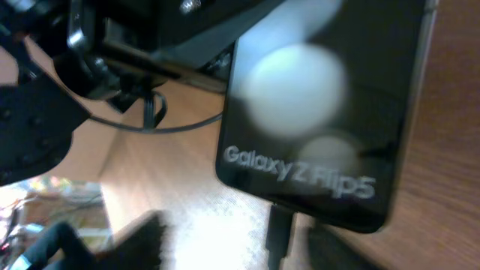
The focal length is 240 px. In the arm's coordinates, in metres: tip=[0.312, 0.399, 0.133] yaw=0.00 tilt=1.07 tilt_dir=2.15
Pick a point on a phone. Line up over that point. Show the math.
Phone: at (325, 82)
Spot straight below the gripper: (366, 230)
Gap right in the picture ≈ 0.043 m, after correcting for the viewing angle (in raw pixels, the point is left of the landing spot)
Gap up in the picture ≈ 0.045 m
Picture right, in the arm's axes = (cos(yaw), sin(yaw)) = (cos(0.00), sin(0.00)) = (1.000, 0.000)
Picture up, in the arm's axes = (-sin(yaw), cos(yaw)) = (0.000, 1.000)
Move = gap right × picture right + gap up × picture up = 0.043 × (1.000, 0.000) + 0.045 × (0.000, 1.000) = (0.043, 0.045) m
Target = tip + move = (0.312, 0.399) + (0.043, 0.045) = (0.355, 0.444) m
Distance to move = √(0.043² + 0.045²) = 0.062 m
Lined up to begin with (within 0.02 m)? 0.062 ≥ 0.02, so no
